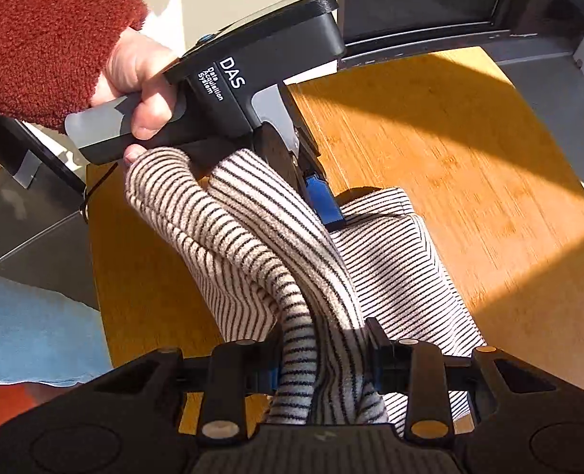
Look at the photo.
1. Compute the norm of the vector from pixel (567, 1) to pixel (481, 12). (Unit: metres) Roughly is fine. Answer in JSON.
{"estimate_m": 0.53}
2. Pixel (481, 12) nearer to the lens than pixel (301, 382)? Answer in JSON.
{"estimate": false}
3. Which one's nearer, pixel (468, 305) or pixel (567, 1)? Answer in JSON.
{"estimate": "pixel (468, 305)"}
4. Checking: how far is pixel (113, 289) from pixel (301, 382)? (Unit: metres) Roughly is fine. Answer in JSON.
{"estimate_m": 0.26}
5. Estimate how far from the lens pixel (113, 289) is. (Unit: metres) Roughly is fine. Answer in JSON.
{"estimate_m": 0.30}
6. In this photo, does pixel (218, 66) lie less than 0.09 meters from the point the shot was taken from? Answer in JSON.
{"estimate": false}
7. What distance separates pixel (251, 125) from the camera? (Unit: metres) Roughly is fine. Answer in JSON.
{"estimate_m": 0.17}
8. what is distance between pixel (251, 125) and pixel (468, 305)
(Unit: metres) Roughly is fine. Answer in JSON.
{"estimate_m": 0.22}
